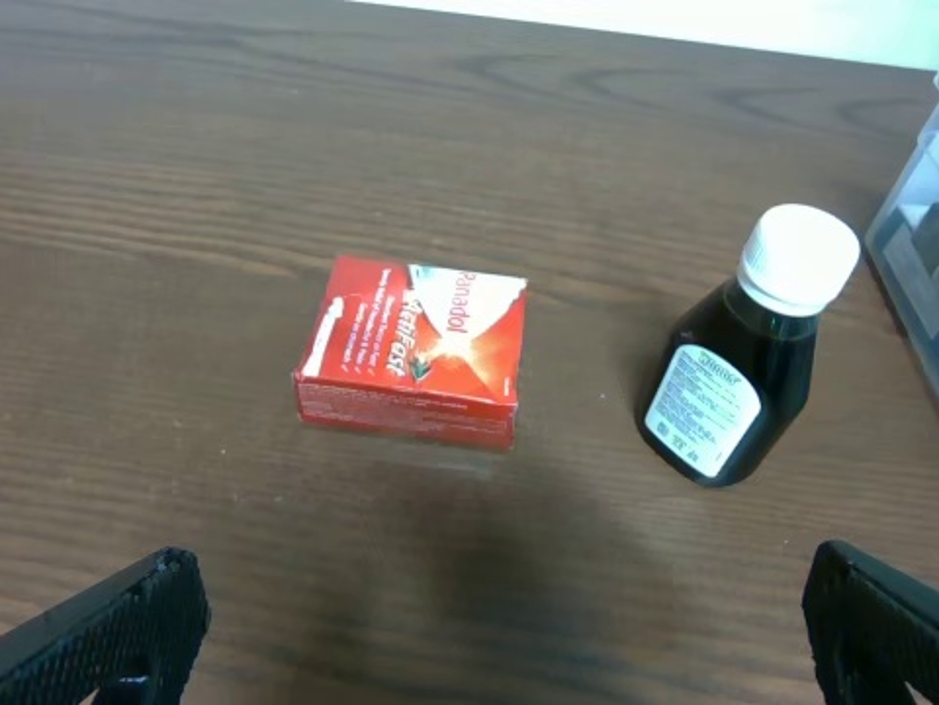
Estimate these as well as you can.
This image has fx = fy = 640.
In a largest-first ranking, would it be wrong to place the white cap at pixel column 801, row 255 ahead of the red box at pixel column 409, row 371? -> yes
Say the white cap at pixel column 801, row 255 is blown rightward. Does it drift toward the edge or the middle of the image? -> the edge
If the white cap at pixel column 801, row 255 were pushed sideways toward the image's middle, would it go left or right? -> left
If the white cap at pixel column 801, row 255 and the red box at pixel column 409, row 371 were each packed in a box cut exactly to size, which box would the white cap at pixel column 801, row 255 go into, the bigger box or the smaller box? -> the smaller box
